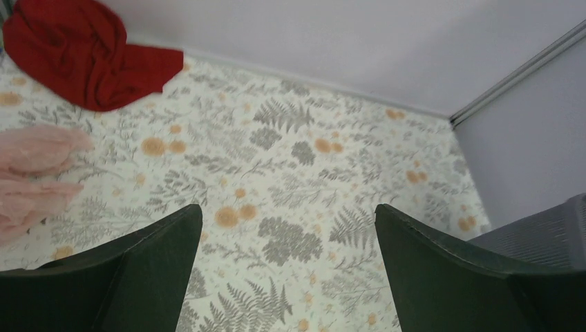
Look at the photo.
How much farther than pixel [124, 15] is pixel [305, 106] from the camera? about 5.9 inches
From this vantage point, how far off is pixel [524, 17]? about 26.9 inches
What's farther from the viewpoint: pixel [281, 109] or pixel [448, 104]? pixel [448, 104]
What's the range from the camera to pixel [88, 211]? about 17.3 inches
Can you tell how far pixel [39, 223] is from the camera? about 16.1 inches
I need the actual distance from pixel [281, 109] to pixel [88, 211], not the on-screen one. about 16.8 inches
